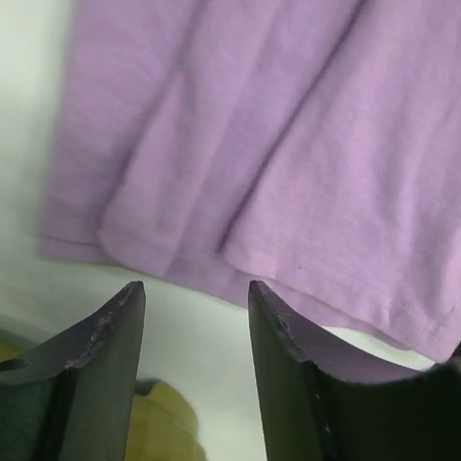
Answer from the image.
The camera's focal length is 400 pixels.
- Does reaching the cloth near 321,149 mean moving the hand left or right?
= right
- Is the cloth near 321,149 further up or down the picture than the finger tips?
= up
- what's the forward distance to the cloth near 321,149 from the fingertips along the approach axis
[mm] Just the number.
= 60
